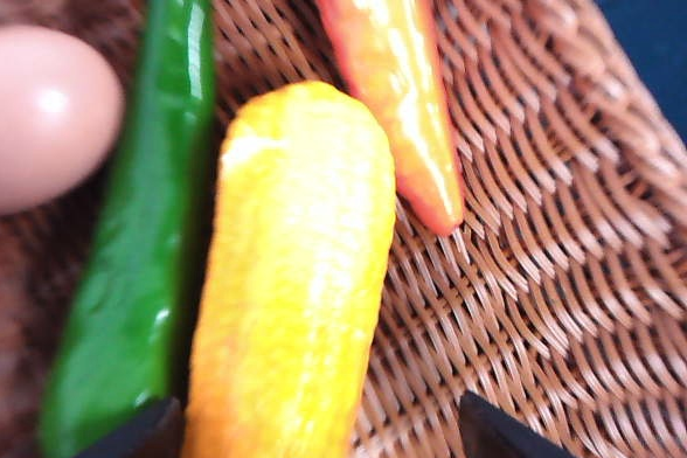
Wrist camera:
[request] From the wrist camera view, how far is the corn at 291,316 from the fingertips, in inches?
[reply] 0.9 inches
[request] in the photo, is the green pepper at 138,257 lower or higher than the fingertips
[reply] higher
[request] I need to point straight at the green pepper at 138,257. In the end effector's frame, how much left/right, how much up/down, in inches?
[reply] left 1.8 inches; up 1.2 inches
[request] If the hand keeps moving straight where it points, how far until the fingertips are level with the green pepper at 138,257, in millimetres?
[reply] 20 millimetres
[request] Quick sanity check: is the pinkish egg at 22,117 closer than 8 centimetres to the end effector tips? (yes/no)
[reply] no
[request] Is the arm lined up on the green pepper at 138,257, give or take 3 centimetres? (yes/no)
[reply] no
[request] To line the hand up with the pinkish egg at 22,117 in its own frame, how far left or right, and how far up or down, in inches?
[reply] left 3.0 inches; up 2.5 inches
